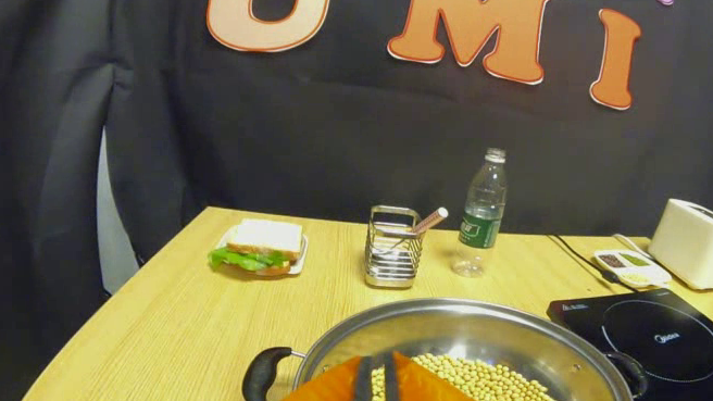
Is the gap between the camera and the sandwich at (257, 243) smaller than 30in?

yep

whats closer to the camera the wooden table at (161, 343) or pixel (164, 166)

the wooden table at (161, 343)

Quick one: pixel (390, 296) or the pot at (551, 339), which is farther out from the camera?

pixel (390, 296)

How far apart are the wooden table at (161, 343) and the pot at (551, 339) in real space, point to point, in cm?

39.4cm

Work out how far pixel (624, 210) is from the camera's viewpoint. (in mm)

815mm

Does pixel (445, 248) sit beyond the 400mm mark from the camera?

yep

